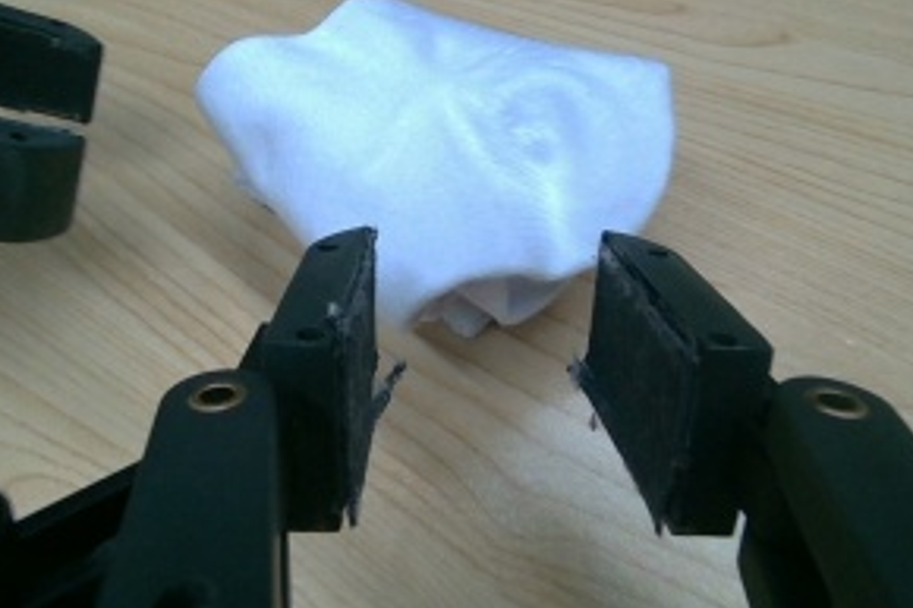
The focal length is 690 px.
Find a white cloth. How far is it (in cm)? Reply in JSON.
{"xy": [413, 124], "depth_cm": 14.1}
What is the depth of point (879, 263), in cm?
15.8
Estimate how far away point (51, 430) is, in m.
0.159
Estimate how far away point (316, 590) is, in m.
0.131
